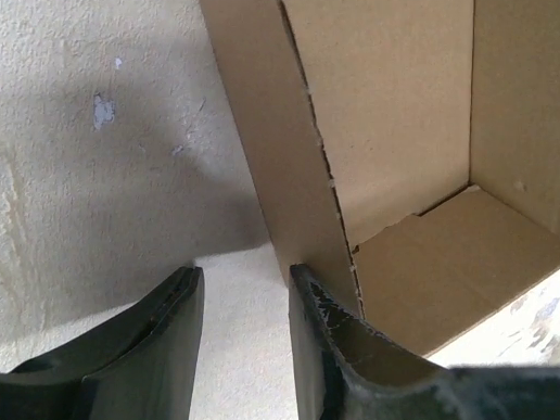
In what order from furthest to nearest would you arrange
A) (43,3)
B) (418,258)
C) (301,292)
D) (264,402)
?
(264,402)
(418,258)
(301,292)
(43,3)

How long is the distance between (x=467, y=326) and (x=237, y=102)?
10.6 centimetres

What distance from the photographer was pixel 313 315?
0.325ft

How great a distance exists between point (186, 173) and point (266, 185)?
0.078 feet

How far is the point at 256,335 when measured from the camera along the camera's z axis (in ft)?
0.600

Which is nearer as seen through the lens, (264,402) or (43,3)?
(43,3)

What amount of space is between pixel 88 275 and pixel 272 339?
3.29 inches

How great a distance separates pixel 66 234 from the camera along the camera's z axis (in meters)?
0.123

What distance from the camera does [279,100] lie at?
10.7cm

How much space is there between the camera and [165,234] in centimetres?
13.9

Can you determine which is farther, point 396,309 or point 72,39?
point 396,309

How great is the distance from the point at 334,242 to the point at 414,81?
0.074 metres

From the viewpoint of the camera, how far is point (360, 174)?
16.9cm

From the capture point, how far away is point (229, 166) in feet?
0.457

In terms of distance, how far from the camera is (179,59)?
4.58 inches

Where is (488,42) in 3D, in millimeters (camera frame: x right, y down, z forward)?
(73, -58, 162)

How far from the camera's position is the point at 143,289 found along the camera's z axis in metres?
0.145

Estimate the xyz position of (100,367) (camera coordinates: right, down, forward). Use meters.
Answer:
(-0.027, 0.024, 0.071)

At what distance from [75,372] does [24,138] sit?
6.5 cm

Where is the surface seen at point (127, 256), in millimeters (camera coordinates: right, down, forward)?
(-45, 14, 136)

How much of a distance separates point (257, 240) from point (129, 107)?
6.4 cm

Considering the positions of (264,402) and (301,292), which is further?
(264,402)

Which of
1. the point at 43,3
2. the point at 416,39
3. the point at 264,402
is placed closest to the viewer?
the point at 43,3
